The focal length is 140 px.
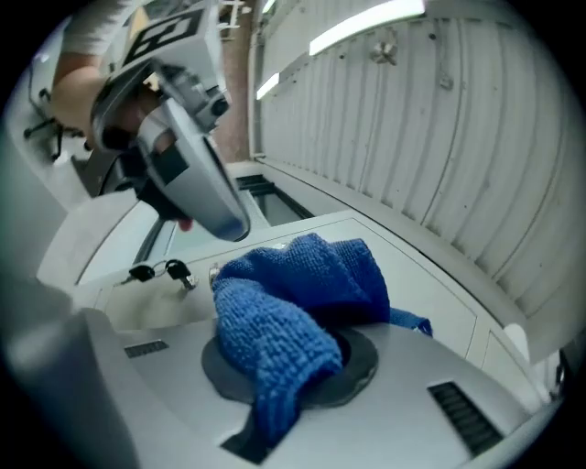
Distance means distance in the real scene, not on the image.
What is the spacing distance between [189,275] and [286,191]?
8.466ft

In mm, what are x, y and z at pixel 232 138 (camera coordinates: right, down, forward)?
(-1846, -2829, 3424)

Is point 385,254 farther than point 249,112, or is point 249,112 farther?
point 249,112

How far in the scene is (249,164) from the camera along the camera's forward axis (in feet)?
11.318

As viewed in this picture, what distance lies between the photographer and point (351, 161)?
4.652 ft

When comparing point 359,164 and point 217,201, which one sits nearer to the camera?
point 217,201

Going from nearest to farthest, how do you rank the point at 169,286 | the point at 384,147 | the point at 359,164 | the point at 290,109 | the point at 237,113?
1. the point at 169,286
2. the point at 384,147
3. the point at 359,164
4. the point at 290,109
5. the point at 237,113

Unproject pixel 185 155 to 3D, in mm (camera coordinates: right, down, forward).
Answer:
(-58, -42, 57)

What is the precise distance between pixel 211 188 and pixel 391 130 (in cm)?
150.1

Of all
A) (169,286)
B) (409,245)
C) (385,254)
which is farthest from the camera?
(409,245)

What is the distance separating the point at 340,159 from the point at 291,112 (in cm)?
160.5

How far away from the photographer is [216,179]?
0.075 meters

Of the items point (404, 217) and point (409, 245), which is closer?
point (409, 245)

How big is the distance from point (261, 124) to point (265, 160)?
137.2 cm

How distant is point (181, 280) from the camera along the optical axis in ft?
0.399

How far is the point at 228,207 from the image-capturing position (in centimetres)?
8.0

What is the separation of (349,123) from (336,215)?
5.384 ft

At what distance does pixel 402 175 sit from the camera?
0.958 meters

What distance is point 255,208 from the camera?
6.849 ft

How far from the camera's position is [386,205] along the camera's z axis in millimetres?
1183

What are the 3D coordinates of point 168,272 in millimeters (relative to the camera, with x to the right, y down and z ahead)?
(-127, 39, 109)

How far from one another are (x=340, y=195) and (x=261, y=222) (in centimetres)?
103.2

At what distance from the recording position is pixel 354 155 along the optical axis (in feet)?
4.411
